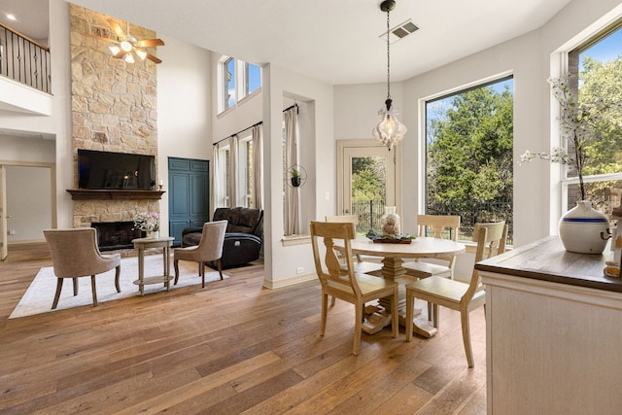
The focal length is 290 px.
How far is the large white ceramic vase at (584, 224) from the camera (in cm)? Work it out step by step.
Edge pixels: (584, 200), (584, 253)
Real size ≈ 24.7 cm
Apparent size = 253 - 200 = 53 px
Distance from the camera = focal length * real size / apparent size = 290 * 24.7 / 53 = 135.2 cm
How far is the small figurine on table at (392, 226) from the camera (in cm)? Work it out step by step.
Edge pixels: (390, 213), (390, 235)
Real size ≈ 21.4 cm
Apparent size = 235 - 213 = 22 px
Distance from the camera = focal length * real size / apparent size = 290 * 21.4 / 22 = 282.1 cm
